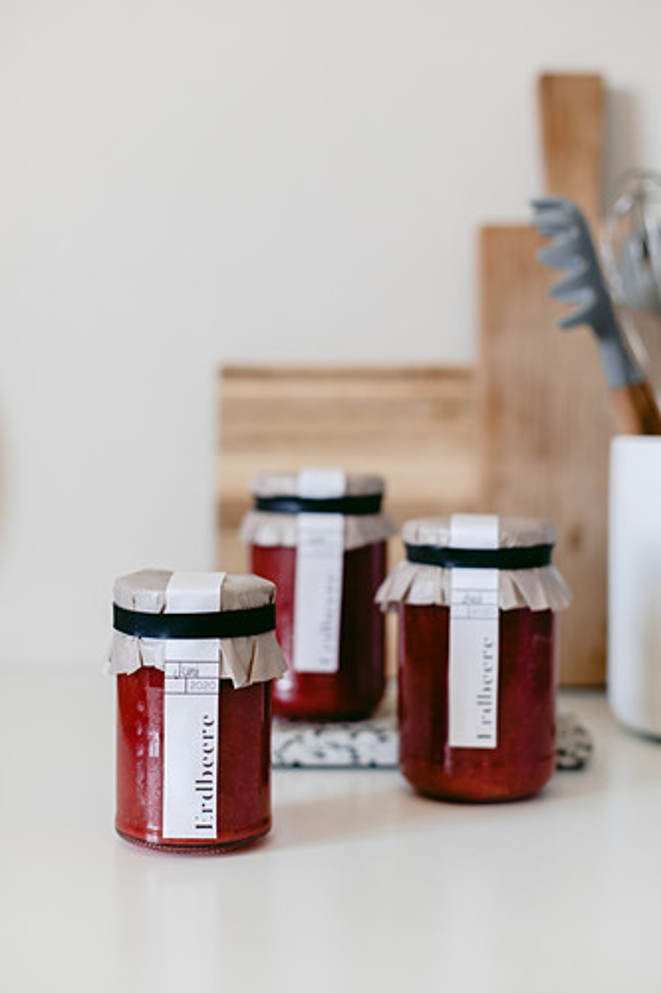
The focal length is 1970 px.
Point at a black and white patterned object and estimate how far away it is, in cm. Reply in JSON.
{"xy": [384, 743], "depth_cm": 97.9}
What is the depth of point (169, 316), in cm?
121.2
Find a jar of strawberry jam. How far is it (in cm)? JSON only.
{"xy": [477, 656], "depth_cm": 90.2}
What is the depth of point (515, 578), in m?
0.903
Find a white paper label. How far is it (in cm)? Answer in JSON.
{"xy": [191, 715], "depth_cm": 83.2}
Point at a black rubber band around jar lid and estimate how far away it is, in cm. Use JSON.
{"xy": [195, 622], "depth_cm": 83.0}
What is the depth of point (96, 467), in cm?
121.7
